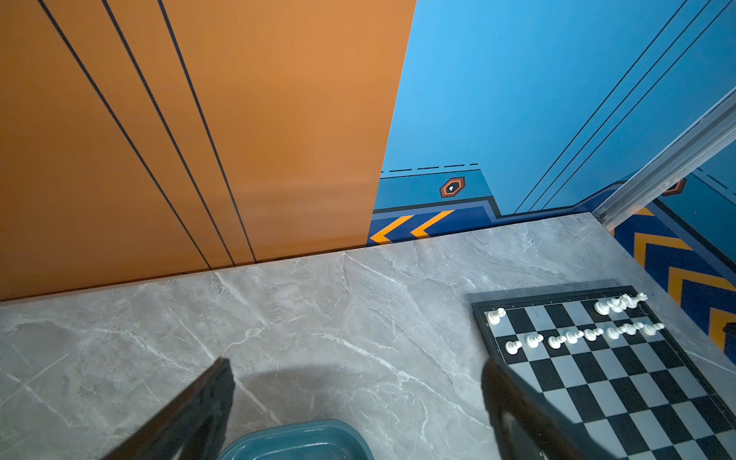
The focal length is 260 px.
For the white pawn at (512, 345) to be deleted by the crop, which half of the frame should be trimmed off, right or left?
right
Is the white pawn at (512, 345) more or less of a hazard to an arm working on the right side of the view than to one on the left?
more
